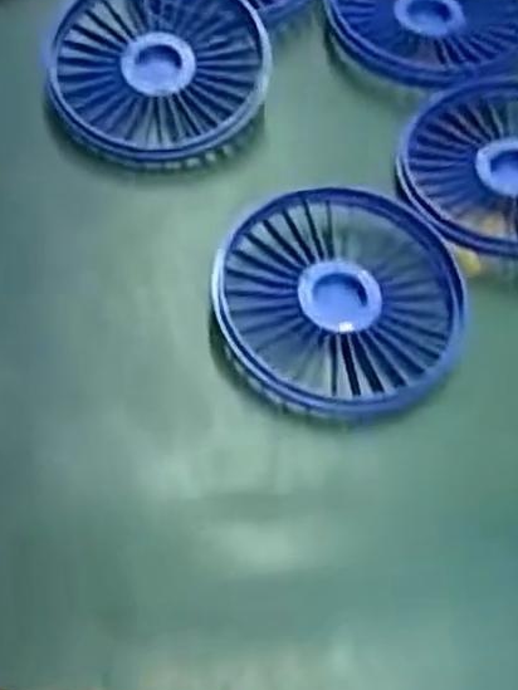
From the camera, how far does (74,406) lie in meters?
0.305

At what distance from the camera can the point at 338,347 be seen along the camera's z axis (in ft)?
1.083

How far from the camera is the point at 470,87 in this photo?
0.391 meters

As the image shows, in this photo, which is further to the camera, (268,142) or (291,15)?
(291,15)

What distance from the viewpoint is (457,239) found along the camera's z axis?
351mm

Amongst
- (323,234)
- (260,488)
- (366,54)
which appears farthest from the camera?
(366,54)

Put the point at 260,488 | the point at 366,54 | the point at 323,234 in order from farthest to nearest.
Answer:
the point at 366,54 → the point at 323,234 → the point at 260,488

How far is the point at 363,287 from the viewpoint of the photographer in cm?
33.9

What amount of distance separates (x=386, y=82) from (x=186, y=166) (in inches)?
3.71

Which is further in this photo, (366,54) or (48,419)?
(366,54)

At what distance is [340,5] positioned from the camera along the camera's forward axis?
16.42 inches

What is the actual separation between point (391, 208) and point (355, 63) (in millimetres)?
84

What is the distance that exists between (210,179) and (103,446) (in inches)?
5.00

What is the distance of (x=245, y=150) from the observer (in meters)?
0.377

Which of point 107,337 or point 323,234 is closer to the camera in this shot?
point 107,337

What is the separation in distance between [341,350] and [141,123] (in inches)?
5.24

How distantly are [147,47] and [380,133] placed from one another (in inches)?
4.02

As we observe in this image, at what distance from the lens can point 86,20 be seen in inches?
15.28

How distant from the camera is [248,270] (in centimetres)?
33.8

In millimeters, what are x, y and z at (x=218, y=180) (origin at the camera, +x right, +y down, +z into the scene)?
(-16, -66, 375)

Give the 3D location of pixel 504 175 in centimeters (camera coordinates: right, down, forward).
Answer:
(9.6, -6.7, 37.3)

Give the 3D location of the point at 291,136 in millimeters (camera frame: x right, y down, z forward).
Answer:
(13, -85, 383)

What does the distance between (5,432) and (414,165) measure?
7.54 inches
